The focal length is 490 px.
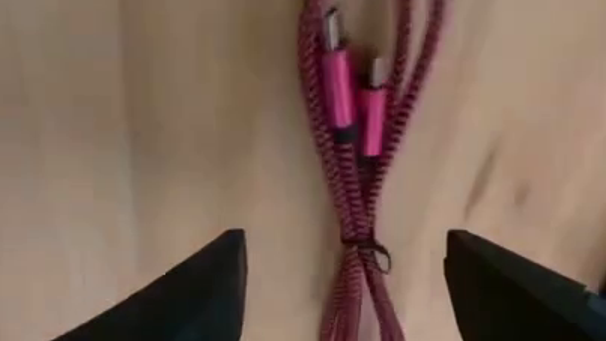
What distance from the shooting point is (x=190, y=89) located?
0.385ft

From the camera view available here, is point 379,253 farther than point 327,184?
Yes

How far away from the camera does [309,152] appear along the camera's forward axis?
0.14 meters

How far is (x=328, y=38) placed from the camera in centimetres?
11.7

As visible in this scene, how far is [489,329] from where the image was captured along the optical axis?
86mm

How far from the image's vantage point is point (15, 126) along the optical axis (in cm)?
10.8

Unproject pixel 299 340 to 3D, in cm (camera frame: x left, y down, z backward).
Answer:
(0.1, 6.3, -18.1)

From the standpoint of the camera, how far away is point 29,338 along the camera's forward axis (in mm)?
140

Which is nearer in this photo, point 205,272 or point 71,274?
point 205,272

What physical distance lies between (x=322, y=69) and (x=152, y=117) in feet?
0.14

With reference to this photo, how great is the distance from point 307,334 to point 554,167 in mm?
111

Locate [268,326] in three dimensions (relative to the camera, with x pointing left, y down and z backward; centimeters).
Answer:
(1.2, 5.5, -17.2)

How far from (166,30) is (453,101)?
8.6 cm

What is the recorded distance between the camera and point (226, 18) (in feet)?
0.37

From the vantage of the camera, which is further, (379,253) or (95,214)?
(379,253)

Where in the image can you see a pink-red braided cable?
[358,146]

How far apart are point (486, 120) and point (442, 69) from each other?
0.03 metres

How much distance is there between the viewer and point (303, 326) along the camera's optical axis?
178 mm
